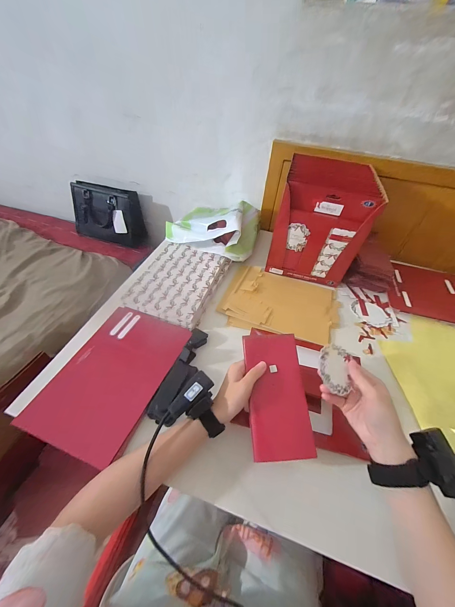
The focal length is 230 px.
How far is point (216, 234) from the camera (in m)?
0.617
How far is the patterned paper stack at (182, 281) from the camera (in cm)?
59.2
